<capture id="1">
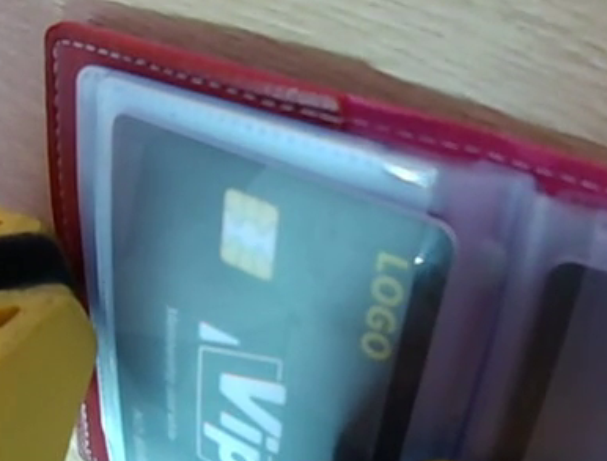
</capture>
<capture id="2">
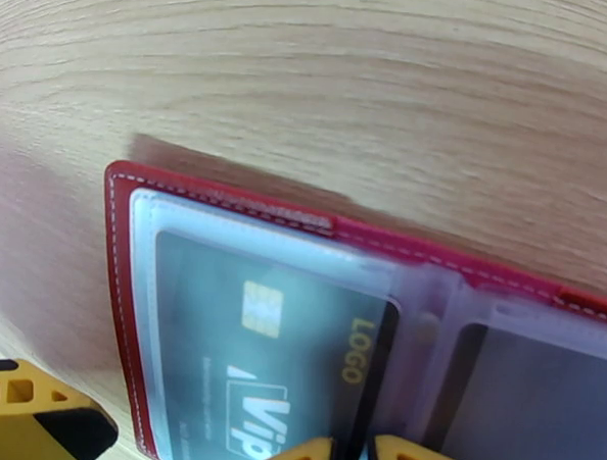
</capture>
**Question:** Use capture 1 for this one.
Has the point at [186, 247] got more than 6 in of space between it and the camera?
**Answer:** No.

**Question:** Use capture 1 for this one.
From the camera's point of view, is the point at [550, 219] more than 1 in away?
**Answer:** Yes.

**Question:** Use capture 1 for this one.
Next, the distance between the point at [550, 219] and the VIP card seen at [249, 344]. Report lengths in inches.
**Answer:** The estimated distance from the VIP card seen at [249, 344] to the point at [550, 219] is 2 in.

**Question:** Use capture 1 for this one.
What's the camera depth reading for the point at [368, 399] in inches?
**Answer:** Seen from the camera, the point at [368, 399] lies at a depth of 4 in.

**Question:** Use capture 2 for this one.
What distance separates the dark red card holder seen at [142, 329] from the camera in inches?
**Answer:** The picture puts the dark red card holder seen at [142, 329] at a depth of 4 in.

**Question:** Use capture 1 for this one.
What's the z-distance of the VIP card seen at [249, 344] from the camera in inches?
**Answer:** Measured from the camera, the VIP card seen at [249, 344] is 4 in away.

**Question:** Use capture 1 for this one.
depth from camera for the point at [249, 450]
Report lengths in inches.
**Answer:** The camera's distance to the point at [249, 450] comes out to 4 in.

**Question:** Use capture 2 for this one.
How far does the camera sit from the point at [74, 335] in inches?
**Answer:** The point at [74, 335] lies at roughly 5 in from the camera.

